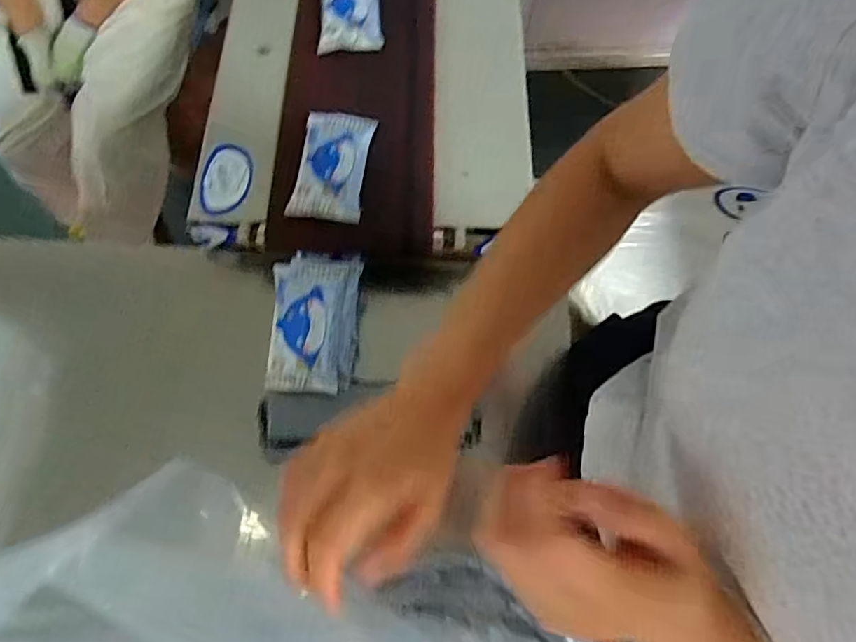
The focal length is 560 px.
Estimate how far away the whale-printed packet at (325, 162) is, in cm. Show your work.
Edges: (341, 113), (320, 221)
Actual size ≈ 13.6 cm
Size in pixels = √((341 - 320)² + (221 - 113)²) = 110 px
Distance = focal length × actual size / size in pixels = 560 × 13.6 / 110 = 69.2 cm
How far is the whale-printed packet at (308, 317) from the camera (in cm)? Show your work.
Edges: (318, 256), (310, 394)
Actual size ≈ 15.9 cm
Size in pixels = √((318 - 310)² + (394 - 256)²) = 138 px
Distance = focal length × actual size / size in pixels = 560 × 15.9 / 138 = 64.5 cm
